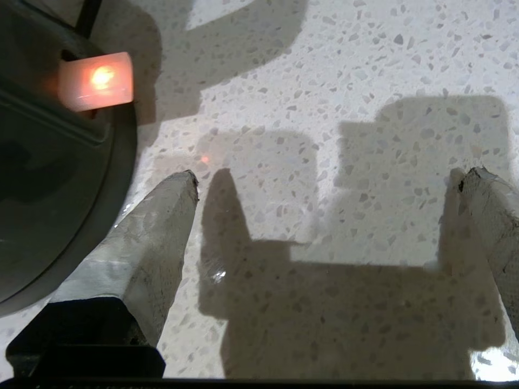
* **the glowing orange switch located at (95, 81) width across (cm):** 2.5
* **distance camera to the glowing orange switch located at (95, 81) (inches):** 4.8
